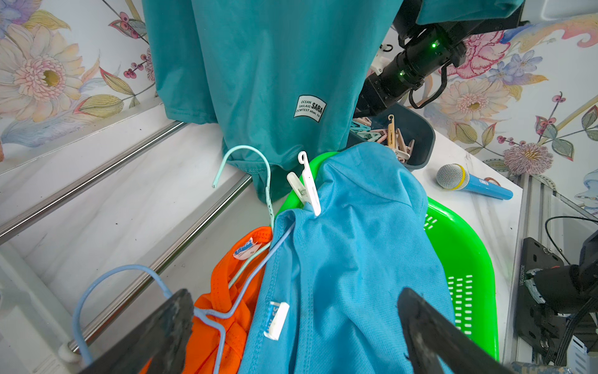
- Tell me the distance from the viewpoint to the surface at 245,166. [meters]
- The surface at 245,166 sits about 0.324 m away.
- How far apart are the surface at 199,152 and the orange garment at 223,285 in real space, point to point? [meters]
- The distance is about 0.269 m.
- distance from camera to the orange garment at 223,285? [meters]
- Looks like 0.171 m.
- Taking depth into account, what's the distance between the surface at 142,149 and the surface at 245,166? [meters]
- 0.166 m
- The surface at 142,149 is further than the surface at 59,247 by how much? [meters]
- Close to 0.063 m.
